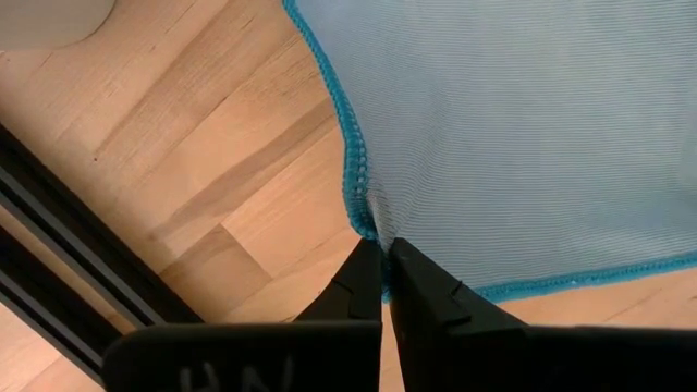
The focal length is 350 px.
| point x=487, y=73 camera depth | 7 inches |
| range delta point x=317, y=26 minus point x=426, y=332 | 4 inches |
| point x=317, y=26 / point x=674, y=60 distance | 7 inches |
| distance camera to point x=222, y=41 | 7 inches |
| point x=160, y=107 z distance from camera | 7 inches |
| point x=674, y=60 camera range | 6 inches |
